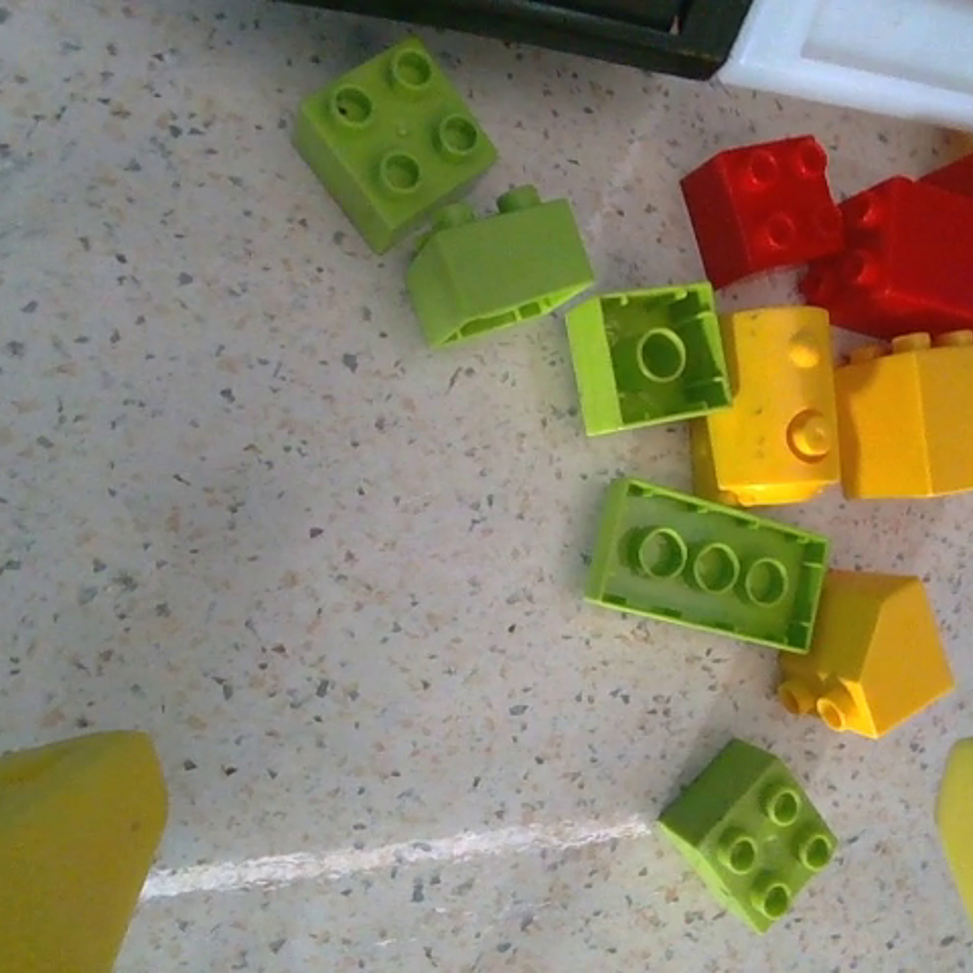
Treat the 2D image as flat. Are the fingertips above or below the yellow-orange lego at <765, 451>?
Below.

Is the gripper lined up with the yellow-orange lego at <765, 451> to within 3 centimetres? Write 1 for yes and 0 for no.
0

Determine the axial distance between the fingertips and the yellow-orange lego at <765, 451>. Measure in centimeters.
10.8 centimetres.

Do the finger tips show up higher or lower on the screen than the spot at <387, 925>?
Higher.

